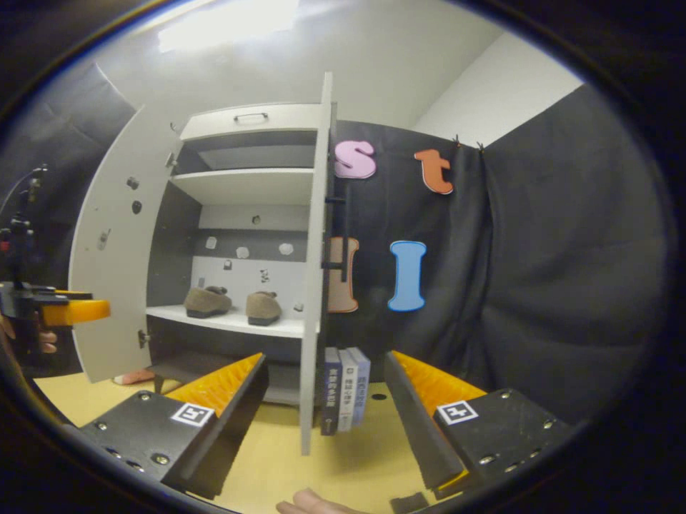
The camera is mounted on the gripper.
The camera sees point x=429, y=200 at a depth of 37.6 inches.
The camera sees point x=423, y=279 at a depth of 36.1 inches.
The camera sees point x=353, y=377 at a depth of 19.2 inches.
